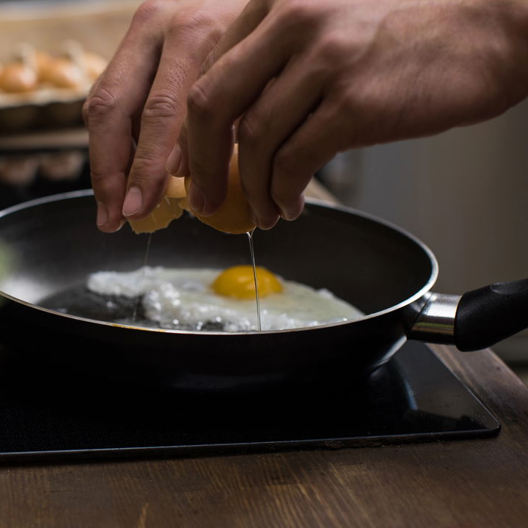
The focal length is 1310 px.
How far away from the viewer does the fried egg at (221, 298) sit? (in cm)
67.3 cm
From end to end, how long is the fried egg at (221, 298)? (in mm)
142 mm
